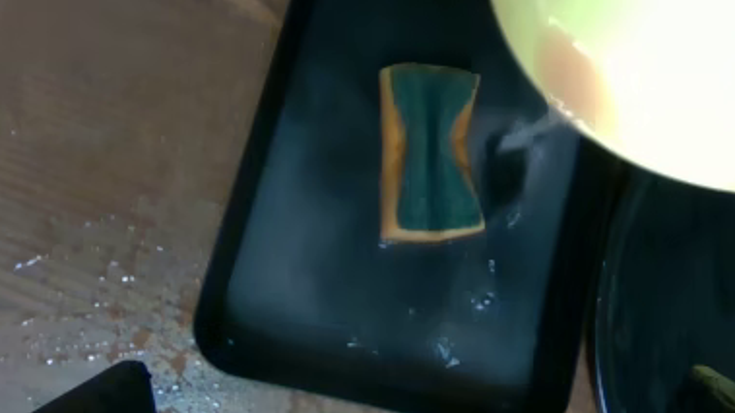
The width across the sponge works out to 0.044 m.
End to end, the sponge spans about 0.092 m.
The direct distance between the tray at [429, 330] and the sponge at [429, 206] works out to 0.072 m.
